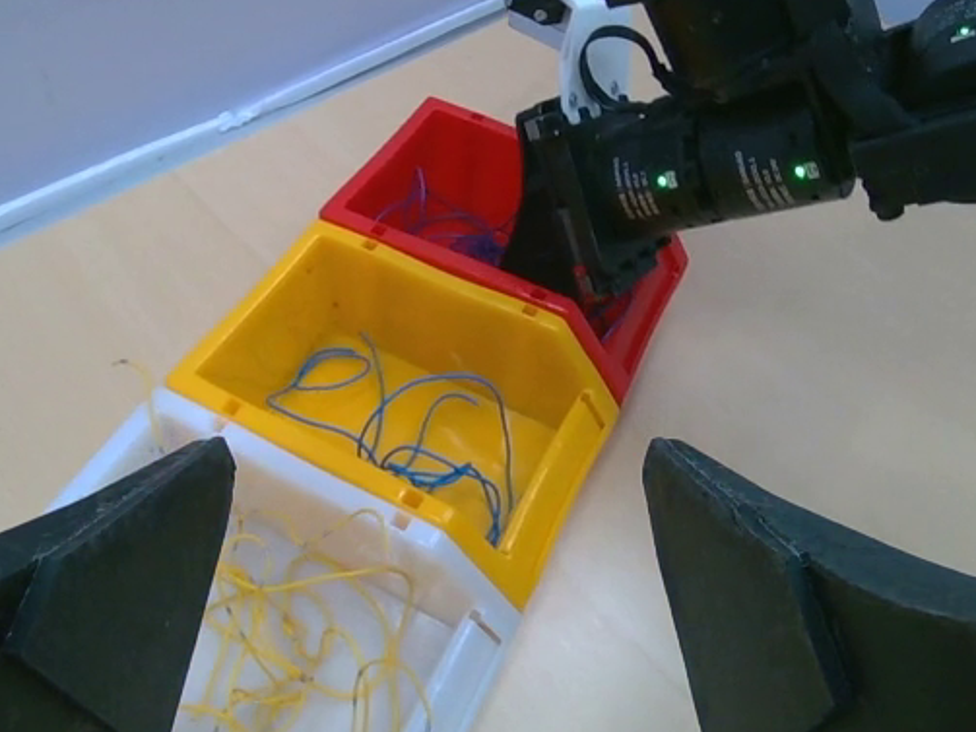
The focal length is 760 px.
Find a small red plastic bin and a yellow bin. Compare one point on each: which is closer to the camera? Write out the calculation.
Small red plastic bin: pixel (437, 193), depth ≈ 48.4 cm
Yellow bin: pixel (342, 290), depth ≈ 40.9 cm
Comparison: 40.9 < 48.4
Closer: yellow bin
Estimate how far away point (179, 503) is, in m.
0.123
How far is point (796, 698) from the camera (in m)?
0.083
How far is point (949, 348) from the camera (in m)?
0.464
